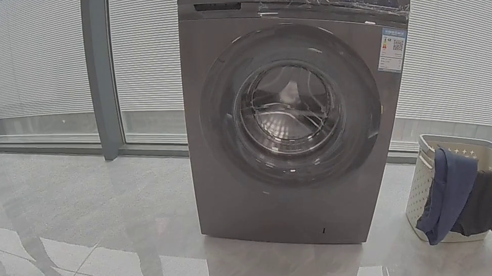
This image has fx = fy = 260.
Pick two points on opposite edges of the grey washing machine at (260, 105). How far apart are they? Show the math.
Physical size ≈ 57.8 cm
Endpoints: (184, 103), (395, 110)
Size in pixels = √((395 − 184)² + (110 − 103)²) = 211 px
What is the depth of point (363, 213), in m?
0.826
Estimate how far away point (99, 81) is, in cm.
127.9
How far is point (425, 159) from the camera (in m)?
0.882
